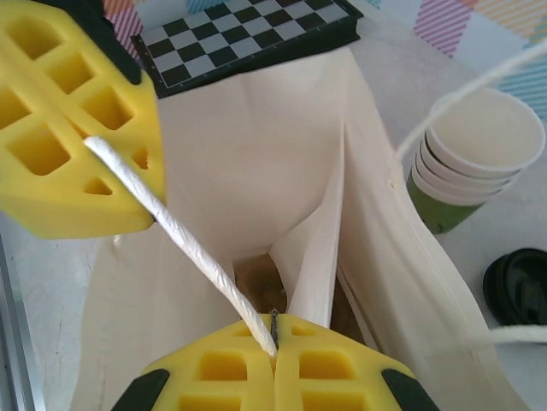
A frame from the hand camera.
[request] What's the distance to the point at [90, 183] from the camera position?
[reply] roughly 3.3 inches
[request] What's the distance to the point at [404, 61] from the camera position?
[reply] roughly 21.4 inches
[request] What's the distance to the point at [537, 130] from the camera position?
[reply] roughly 10.6 inches
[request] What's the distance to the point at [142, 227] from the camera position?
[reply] roughly 3.8 inches
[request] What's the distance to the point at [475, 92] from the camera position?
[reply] roughly 11.6 inches
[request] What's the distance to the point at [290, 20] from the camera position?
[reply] roughly 21.9 inches
